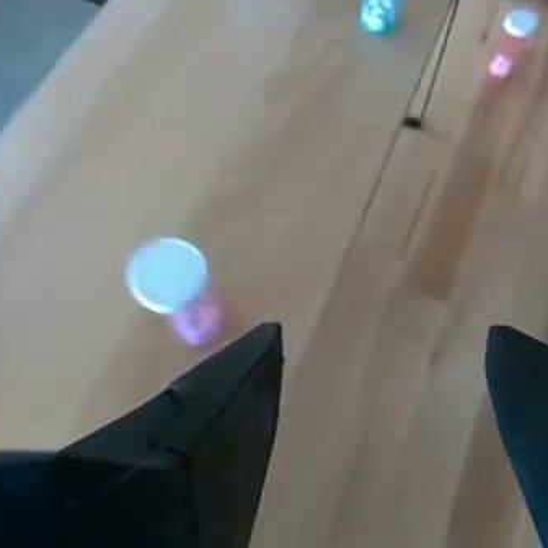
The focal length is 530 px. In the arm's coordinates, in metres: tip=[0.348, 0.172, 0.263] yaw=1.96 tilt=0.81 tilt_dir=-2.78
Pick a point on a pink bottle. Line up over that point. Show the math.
Pink bottle: pixel (167, 273)
Going straight down, the gripper lands at: (352, 469)
Gap right in the image ≈ -0.072 m
Gap up in the image ≈ 0.048 m
Image right, in the arm's axes = (cos(yaw), sin(yaw)) = (cos(1.96), sin(1.96)) = (-0.379, 0.925)
Image up, in the arm's axes = (-sin(yaw), cos(yaw)) = (-0.925, -0.379)
Move = gap right · image right + gap up · image up = -0.072 · (-0.379, 0.925) + 0.048 · (-0.925, -0.379) = (-0.017, -0.085) m
Target = tip + move = (0.348, 0.172) + (-0.017, -0.085) = (0.331, 0.087) m
Length of the move = √((-0.017)² + (-0.085)²) = 0.087 m
Lined up before the move (within 0.02 m)? 0.087 ≥ 0.02, so no
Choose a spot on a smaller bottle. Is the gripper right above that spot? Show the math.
Smaller bottle: pixel (522, 20)
Going straight down, the gripper lands at: (352, 469)
Gap right in the image ≈ 0.148 m
Gap up in the image ≈ 0.355 m
Image right, in the arm's axes = (cos(yaw), sin(yaw)) = (cos(1.96), sin(1.96)) = (-0.379, 0.925)
Image up, in the arm's axes = (-sin(yaw), cos(yaw)) = (-0.925, -0.379)
Move = gap right · image right + gap up · image up = 0.148 · (-0.379, 0.925) + 0.355 · (-0.925, -0.379) = (-0.384, 0.002) m
Target = tip + move = (0.348, 0.172) + (-0.384, 0.002) = (-0.036, 0.174) m
Length of the move = √((-0.384)² + 0.002²) = 0.384 m
Lined up (within 0.02 m)? 0.384 ≥ 0.02, so no
